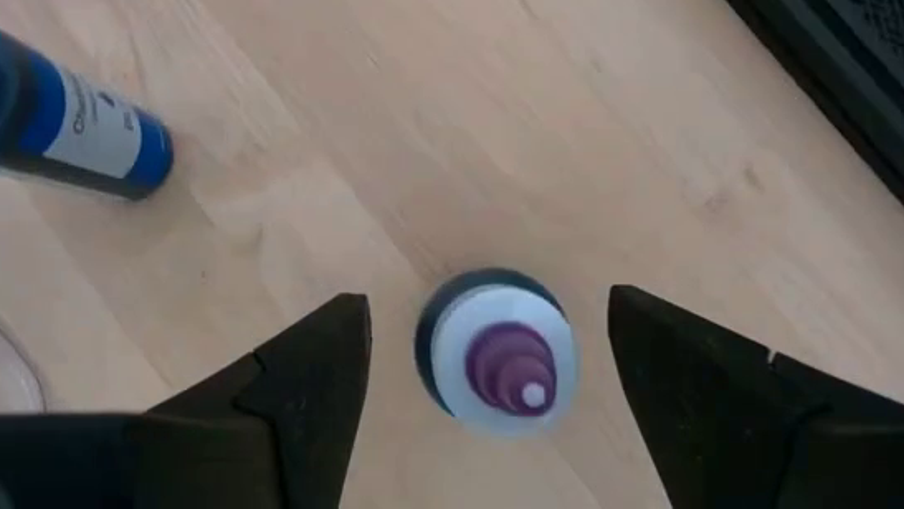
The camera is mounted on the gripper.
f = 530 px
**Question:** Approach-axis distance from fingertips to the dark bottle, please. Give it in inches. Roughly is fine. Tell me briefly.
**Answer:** Around 1 inch to go.

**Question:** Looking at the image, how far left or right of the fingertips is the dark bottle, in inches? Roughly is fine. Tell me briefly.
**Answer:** Estimate: 4 inches to the left.

